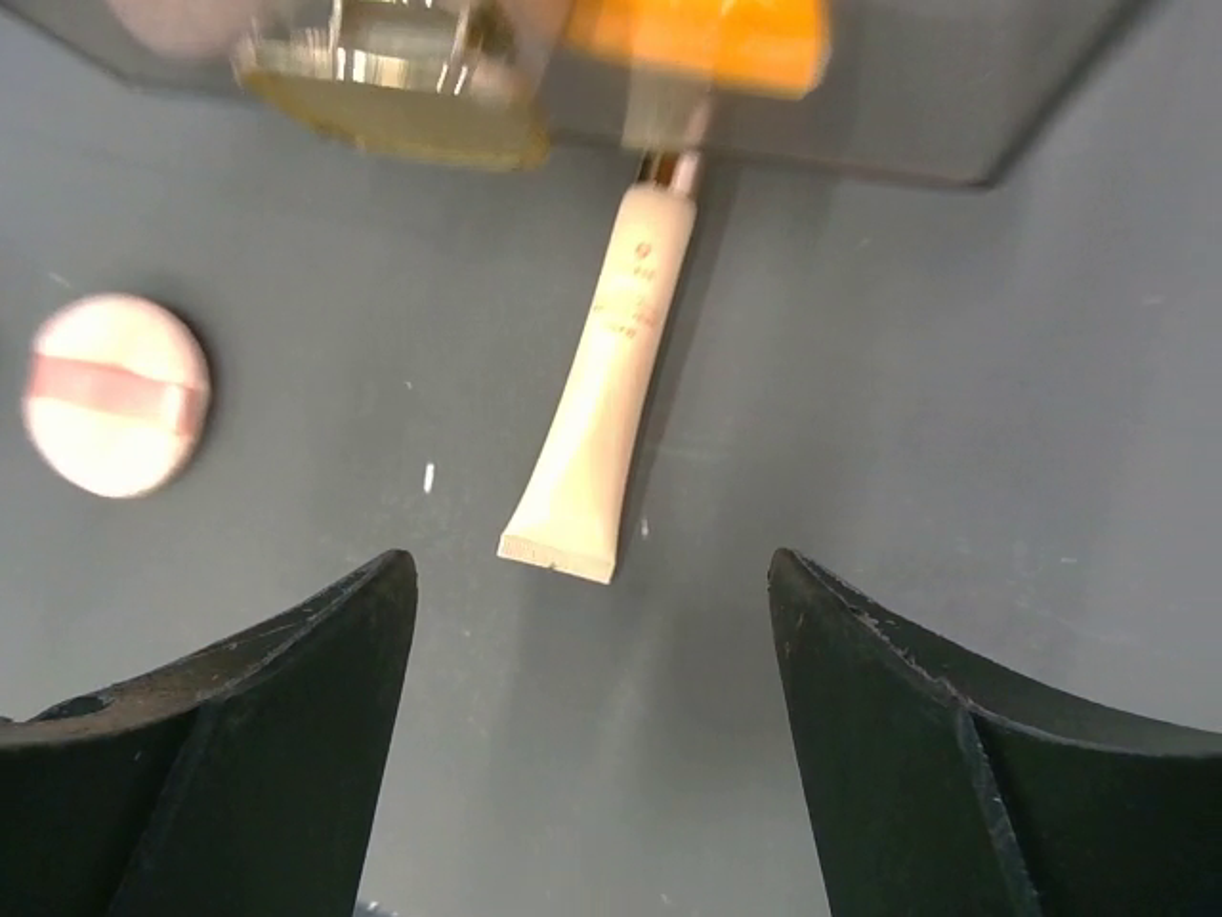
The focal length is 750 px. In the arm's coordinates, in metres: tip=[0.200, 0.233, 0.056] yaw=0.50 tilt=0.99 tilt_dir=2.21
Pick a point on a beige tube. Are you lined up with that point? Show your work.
Beige tube: at (562, 530)
Going straight down, the gripper lands at: (632, 561)
Error right in the picture ≈ -0.017 m
Error up in the picture ≈ 0.008 m
Picture right, in the arm's axes = (cos(yaw), sin(yaw)) = (cos(0.50), sin(0.50)) = (0.878, 0.479)
Picture up, in the arm's axes = (-sin(yaw), cos(yaw)) = (-0.479, 0.878)
Move = error right * picture right + error up * picture up = -0.017 * (0.878, 0.479) + 0.008 * (-0.479, 0.878) = (-0.019, -0.001) m
Target = tip + move = (0.200, 0.233) + (-0.019, -0.001) = (0.181, 0.232) m
Distance to move = sqrt((-0.019)^2 + (-0.001)^2) = 0.019 m
Lined up (within 0.02 m)? 0.019 < 0.02, so yes
